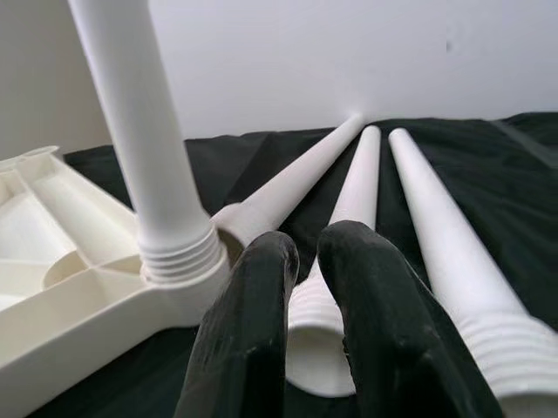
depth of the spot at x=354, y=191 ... 28.3cm
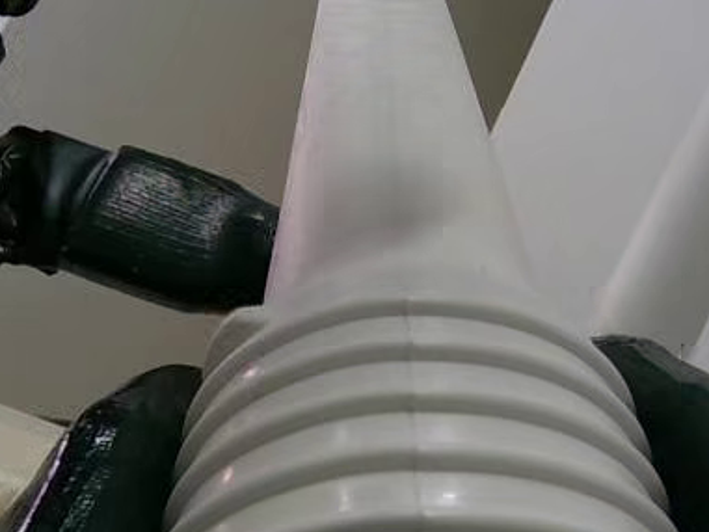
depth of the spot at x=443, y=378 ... 6.1cm
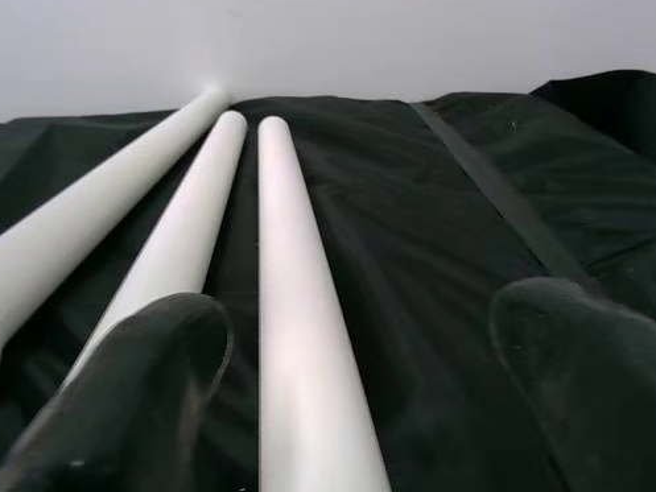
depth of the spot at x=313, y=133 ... 46.0cm
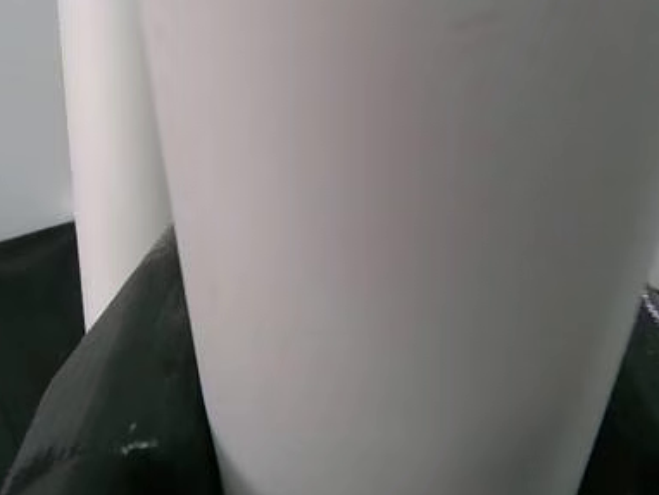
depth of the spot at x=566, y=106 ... 5.1cm
